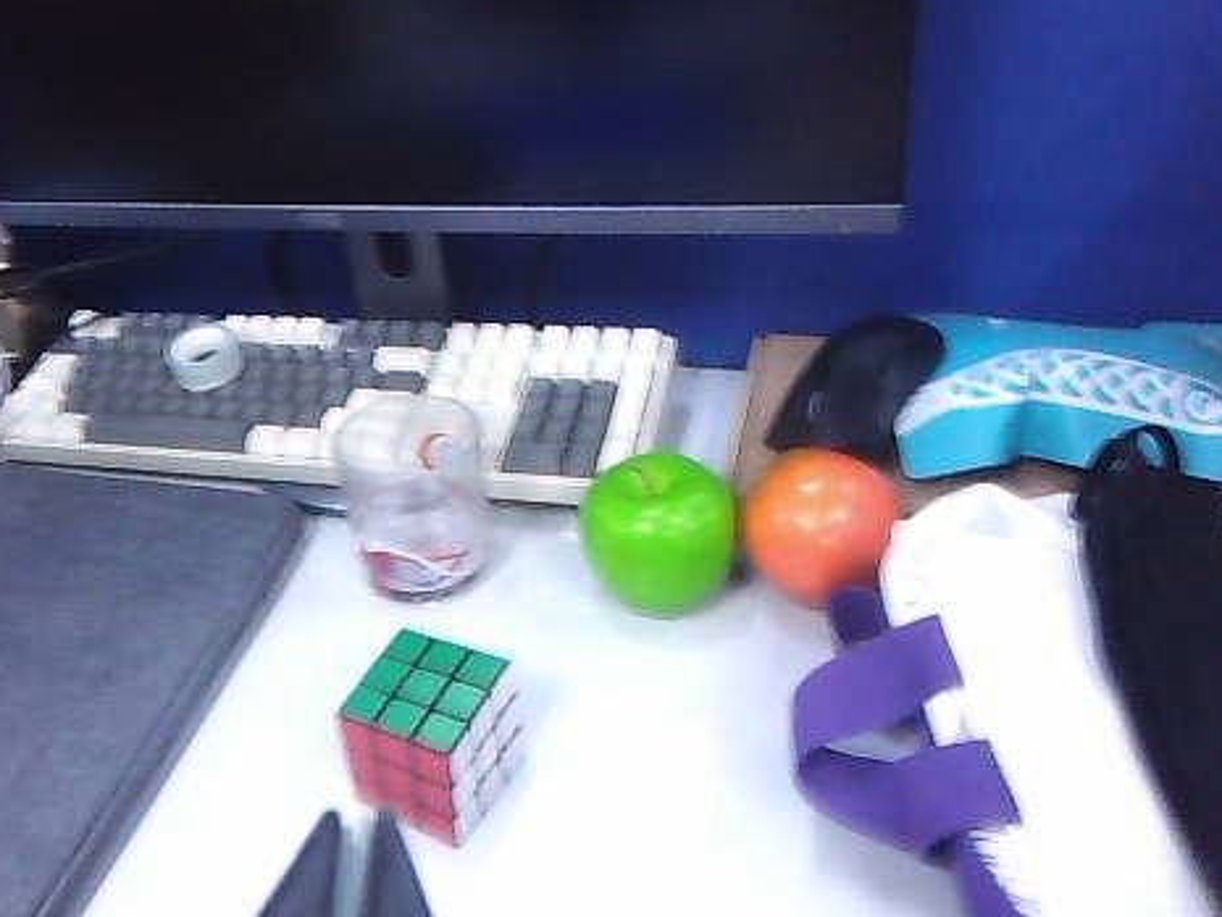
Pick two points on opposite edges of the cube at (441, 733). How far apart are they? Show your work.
Real size ~ 8.0 cm
Endpoints: (353, 689), (513, 769)
Size in the image = sqrt((513 - 353)**2 + (769 - 689)**2) = 179 px
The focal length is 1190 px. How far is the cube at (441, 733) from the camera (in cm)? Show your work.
Depth = focal length * real size / size in the image = 1190 * 8.0 / 179 = 53.2 cm
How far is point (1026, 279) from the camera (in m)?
0.702
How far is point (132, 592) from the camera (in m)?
0.635
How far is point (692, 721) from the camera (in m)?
0.544
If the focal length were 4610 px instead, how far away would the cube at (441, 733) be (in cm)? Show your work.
Depth = focal length * real size / size in the image = 4610 * 8.0 / 179 = 206.0 cm
